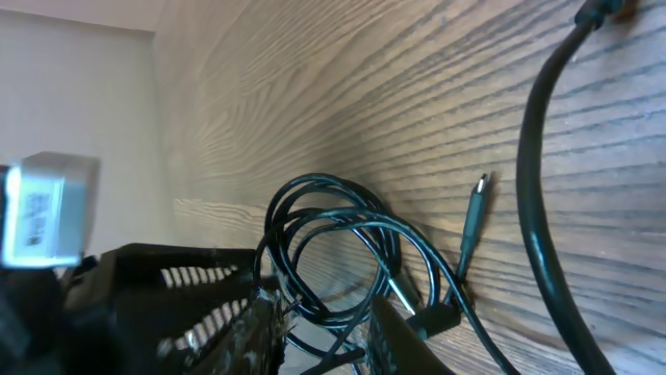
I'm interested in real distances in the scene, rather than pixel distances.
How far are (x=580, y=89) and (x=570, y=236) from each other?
0.186ft

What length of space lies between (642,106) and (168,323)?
200 millimetres

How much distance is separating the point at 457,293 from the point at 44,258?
185 millimetres

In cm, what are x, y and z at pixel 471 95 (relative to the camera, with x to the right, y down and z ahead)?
(6.7, -4.3, 15.9)

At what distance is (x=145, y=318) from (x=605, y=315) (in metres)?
0.184

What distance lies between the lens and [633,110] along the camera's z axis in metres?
0.113

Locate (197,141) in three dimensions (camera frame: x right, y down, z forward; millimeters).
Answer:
(-225, -75, 569)

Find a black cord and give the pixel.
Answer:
(536, 208)

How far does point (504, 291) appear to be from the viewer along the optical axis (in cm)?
15.8

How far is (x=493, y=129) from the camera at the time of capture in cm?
15.2

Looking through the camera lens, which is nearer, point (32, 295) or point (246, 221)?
point (32, 295)

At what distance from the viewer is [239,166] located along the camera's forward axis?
1.370 ft

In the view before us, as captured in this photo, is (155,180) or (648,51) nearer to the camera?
(648,51)

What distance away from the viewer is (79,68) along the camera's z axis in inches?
28.69

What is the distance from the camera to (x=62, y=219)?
0.134 m

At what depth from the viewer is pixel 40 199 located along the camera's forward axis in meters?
0.129

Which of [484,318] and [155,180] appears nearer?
[484,318]

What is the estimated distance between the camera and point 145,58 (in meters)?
0.796
